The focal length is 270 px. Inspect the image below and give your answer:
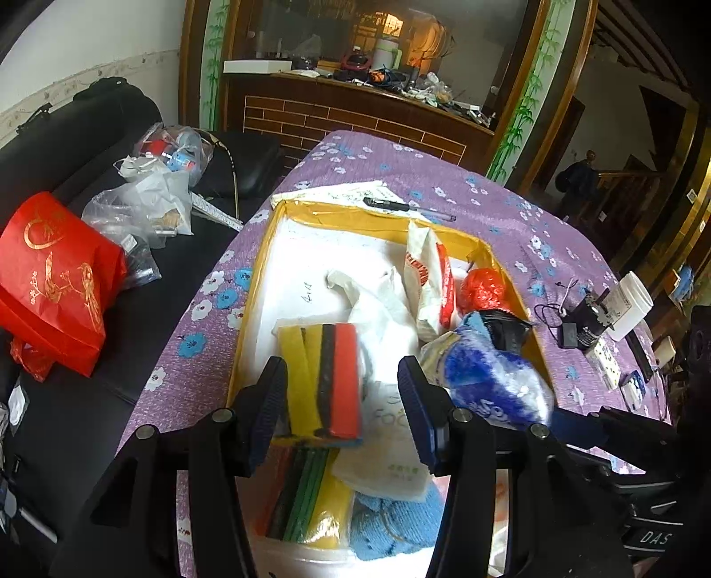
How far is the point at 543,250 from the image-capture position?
41.2 cm

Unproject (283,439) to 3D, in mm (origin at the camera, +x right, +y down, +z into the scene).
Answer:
(-27, 70, 114)

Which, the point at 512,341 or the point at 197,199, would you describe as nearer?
the point at 512,341

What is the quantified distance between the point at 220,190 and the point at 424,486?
984 millimetres

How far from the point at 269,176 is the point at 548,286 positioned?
0.944 m

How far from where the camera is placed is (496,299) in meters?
0.224

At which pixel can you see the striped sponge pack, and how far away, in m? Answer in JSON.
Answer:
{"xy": [324, 378], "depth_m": 0.138}

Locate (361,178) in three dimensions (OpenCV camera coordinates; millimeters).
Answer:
(29, -168, 385)

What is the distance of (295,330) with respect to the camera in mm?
170

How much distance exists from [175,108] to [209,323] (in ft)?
4.942

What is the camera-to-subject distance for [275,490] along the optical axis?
0.114m

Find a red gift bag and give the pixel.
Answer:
(48,276)

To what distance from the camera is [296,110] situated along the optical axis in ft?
3.080

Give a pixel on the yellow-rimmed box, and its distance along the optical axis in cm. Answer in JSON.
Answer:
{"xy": [253, 306], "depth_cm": 16.3}

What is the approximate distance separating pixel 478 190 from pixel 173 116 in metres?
1.470

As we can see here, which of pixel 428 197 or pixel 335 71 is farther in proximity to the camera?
pixel 335 71

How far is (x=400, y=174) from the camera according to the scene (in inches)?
17.76

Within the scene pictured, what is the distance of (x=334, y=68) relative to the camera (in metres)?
0.880

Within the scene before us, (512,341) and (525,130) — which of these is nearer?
(512,341)

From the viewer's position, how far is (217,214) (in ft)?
2.613
